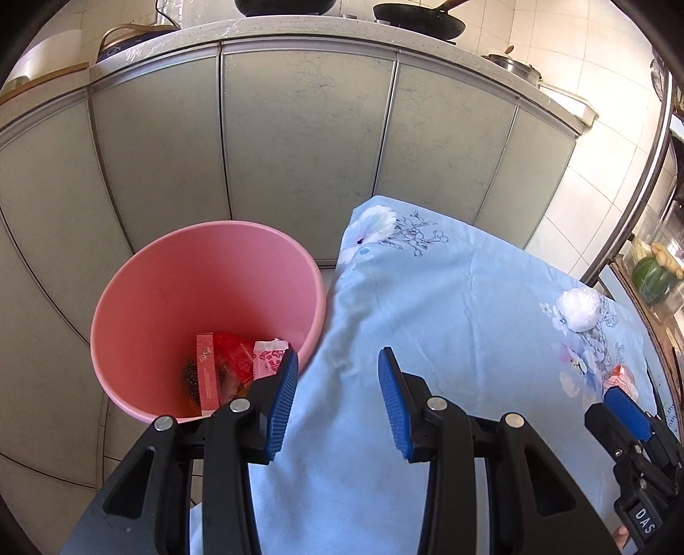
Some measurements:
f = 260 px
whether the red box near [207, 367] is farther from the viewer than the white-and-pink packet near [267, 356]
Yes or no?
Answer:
No.
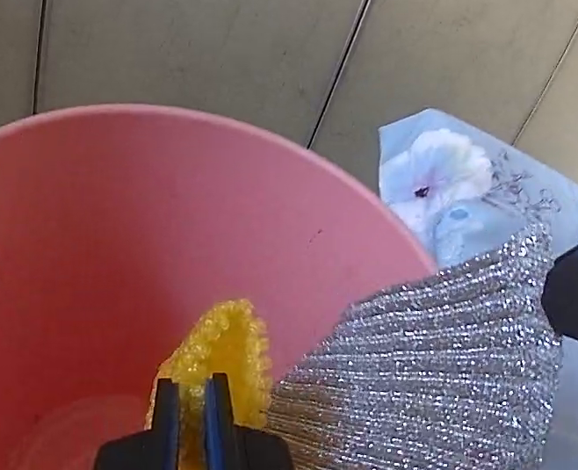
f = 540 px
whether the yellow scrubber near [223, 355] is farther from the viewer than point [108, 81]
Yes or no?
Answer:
No.
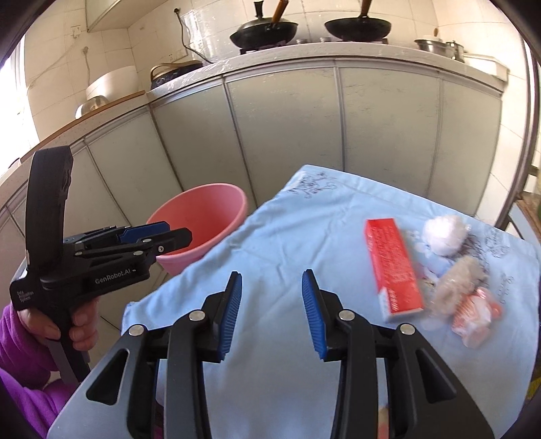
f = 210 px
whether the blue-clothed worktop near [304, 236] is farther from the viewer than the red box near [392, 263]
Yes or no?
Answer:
Yes.
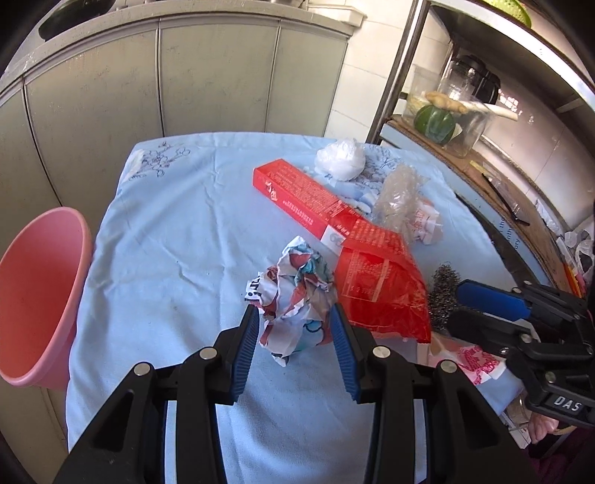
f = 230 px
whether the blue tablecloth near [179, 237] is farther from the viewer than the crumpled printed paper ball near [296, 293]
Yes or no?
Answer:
Yes.
